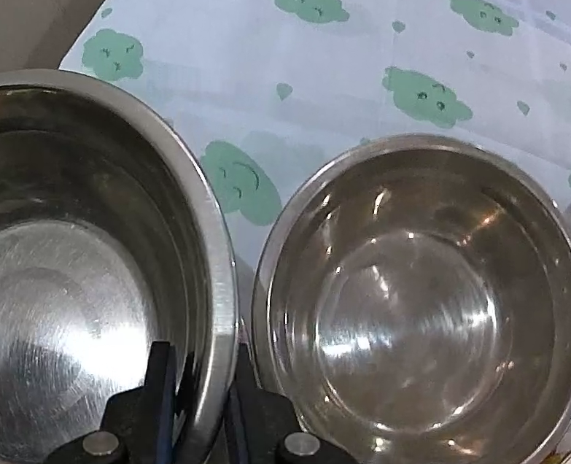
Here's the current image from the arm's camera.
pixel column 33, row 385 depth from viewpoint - 151 millimeters.
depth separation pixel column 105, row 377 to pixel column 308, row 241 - 64 millimeters.
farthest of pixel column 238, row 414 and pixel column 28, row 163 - Pixel column 28, row 163.
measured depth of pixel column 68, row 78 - 130 millimeters.
